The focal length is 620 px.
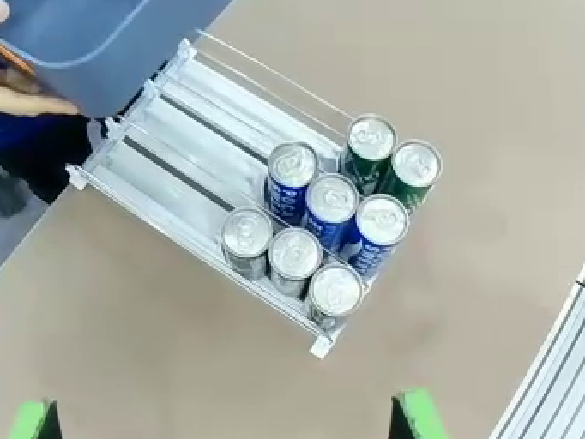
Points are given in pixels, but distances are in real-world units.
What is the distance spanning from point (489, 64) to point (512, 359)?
40.3 centimetres

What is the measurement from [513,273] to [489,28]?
36.0 centimetres

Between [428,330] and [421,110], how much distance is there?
11.24 inches

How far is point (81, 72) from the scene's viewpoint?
1.375 feet

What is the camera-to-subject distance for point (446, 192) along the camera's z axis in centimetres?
76.3

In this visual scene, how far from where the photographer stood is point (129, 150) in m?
0.76

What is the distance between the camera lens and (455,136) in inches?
31.02

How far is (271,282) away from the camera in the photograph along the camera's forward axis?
682 millimetres

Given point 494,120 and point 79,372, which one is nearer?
point 79,372

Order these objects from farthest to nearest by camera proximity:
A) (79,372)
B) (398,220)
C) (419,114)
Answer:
1. (419,114)
2. (79,372)
3. (398,220)

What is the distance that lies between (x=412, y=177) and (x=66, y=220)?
0.42 m

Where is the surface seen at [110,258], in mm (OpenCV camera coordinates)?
(-218, 47, 719)

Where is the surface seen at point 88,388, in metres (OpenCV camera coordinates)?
(-0.233, 0.197, 0.670)

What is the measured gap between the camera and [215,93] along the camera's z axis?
0.79 meters

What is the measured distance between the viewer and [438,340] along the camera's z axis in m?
0.71

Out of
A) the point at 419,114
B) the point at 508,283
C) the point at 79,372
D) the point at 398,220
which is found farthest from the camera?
the point at 419,114

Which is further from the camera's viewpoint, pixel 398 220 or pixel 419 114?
pixel 419 114

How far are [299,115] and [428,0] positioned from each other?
0.905 feet

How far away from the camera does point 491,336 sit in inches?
28.00

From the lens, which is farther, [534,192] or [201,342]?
[534,192]

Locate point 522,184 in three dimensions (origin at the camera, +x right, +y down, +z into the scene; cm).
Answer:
(30.2, -4.5, 77.3)

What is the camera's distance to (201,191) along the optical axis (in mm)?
748

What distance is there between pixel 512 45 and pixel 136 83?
1.910 ft
